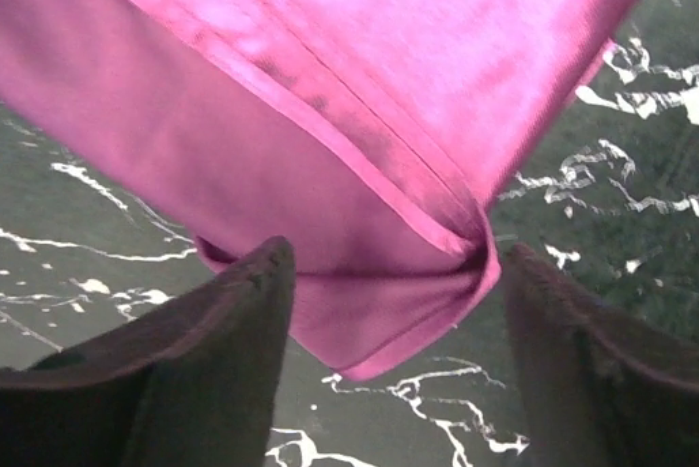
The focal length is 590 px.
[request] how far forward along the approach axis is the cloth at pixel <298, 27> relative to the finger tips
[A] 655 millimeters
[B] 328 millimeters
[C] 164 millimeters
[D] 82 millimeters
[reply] [D]
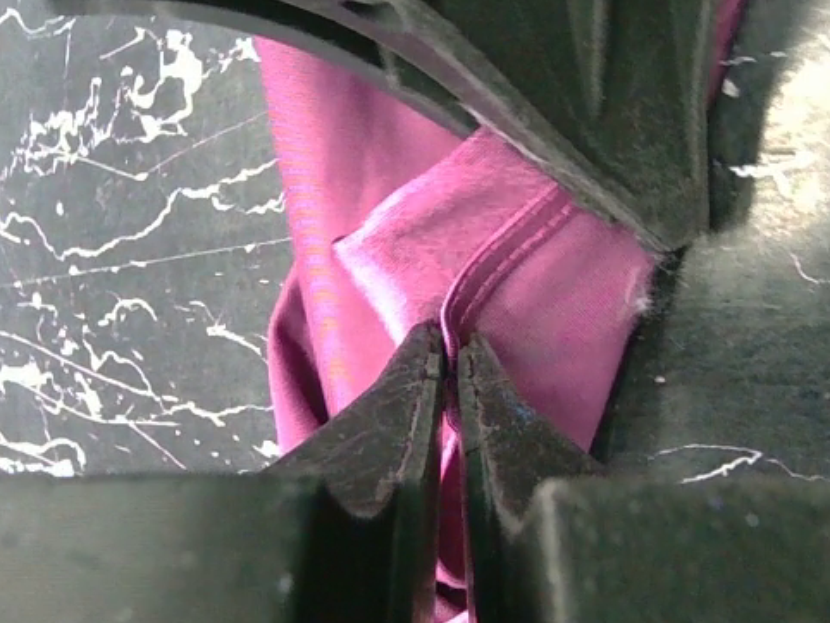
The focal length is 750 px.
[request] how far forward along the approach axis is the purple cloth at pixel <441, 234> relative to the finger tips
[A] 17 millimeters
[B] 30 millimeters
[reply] [B]
